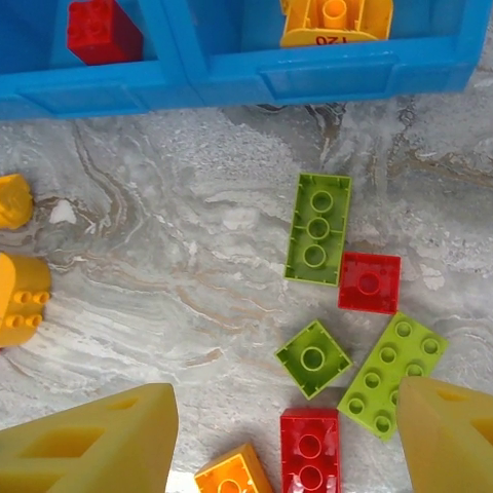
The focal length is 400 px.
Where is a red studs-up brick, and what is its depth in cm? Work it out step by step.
Position in the image: (103, 36)
Edges: (67, 32), (141, 32)
Apparent size = 141 − 67 = 74 px
Real size ≈ 5.0 cm
Depth = focal length × real size ÷ apparent size = 400 × 5.0 ÷ 74 = 27.0 cm
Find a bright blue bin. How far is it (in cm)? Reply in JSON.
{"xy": [213, 53], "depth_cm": 22.3}
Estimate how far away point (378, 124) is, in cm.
25.6
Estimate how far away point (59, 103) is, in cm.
25.3
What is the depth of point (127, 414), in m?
0.074
